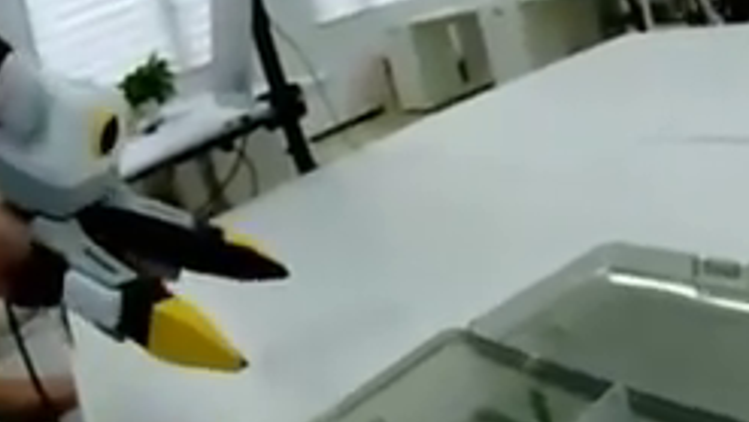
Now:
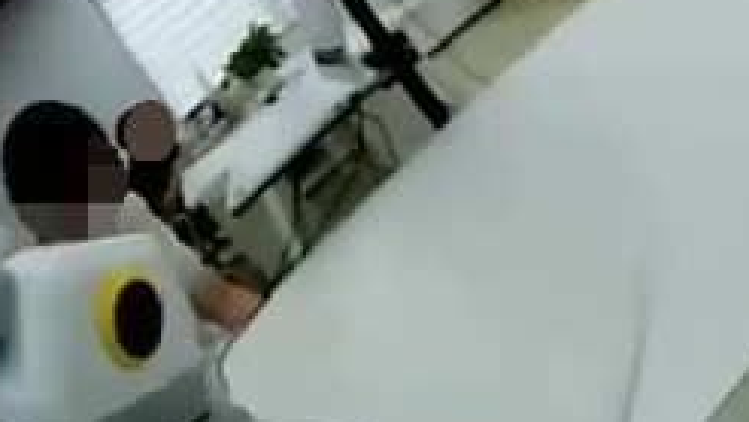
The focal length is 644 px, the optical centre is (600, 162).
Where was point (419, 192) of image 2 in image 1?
[282, 204]
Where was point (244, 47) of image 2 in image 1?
[140, 72]
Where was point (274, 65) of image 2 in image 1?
[161, 100]
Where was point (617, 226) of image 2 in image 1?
[440, 244]
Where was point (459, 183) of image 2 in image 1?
[317, 208]
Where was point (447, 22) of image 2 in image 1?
[329, 116]
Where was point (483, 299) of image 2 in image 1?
[318, 280]
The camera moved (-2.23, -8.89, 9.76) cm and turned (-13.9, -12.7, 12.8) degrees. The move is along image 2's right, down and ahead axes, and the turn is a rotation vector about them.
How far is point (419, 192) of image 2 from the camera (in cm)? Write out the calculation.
Same point in image 1: (282, 204)
Lens distortion: too large to triangulate
Depth by eye: about 68.1 cm
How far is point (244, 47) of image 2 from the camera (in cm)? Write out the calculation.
Same point in image 1: (140, 72)
Lens distortion: too large to triangulate
Depth by eye: about 291.0 cm
